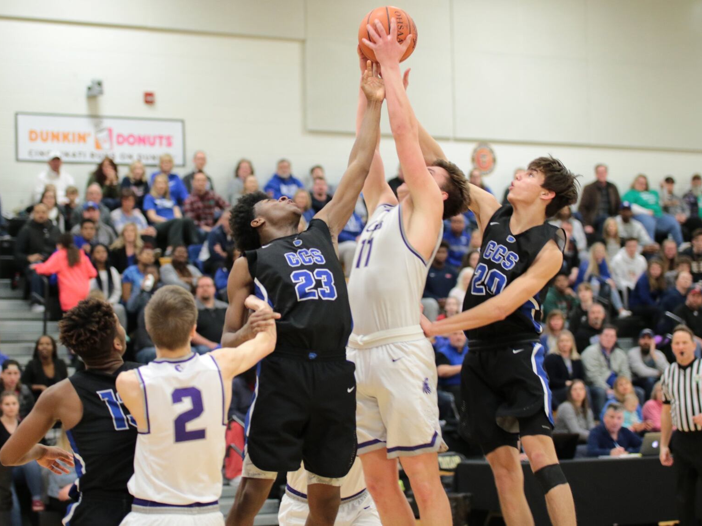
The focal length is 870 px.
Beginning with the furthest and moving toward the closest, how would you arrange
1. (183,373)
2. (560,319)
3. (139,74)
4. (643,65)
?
(643,65) → (139,74) → (560,319) → (183,373)

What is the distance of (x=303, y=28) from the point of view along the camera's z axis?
60.1 ft

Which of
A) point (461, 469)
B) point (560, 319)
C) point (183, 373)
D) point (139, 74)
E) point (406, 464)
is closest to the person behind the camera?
point (183, 373)

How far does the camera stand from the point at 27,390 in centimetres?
1009

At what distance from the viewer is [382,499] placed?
16.8 feet

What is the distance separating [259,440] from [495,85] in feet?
53.6

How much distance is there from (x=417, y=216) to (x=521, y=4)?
16410 mm

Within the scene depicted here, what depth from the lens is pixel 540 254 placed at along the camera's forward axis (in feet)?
17.9

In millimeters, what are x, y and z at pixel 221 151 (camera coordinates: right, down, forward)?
(-2624, -2251, 17596)

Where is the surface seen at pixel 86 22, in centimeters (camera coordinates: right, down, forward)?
(-508, -462, 1672)

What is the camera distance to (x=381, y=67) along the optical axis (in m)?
5.37

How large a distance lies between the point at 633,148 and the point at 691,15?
3827 millimetres

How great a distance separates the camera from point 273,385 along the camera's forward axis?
4.67 meters

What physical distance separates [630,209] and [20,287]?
1201 cm

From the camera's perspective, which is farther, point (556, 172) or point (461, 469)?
point (461, 469)

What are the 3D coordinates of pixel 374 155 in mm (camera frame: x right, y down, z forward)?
(147, -676, 5437)

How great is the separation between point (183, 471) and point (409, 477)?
1.49 m

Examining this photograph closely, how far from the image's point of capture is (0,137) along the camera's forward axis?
16043mm

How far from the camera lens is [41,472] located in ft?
29.5

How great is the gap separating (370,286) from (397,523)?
1407 millimetres

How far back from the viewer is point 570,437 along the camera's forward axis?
10.3 m

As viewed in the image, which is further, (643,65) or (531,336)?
(643,65)

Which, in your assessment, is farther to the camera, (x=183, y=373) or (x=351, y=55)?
(x=351, y=55)
